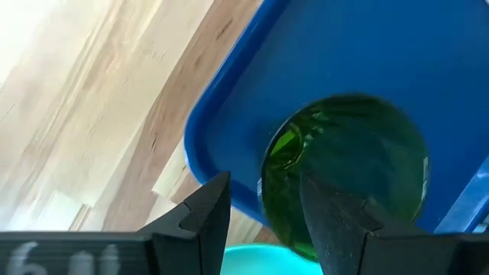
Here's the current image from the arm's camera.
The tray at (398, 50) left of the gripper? No.
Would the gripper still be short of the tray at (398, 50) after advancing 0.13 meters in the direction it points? Yes.
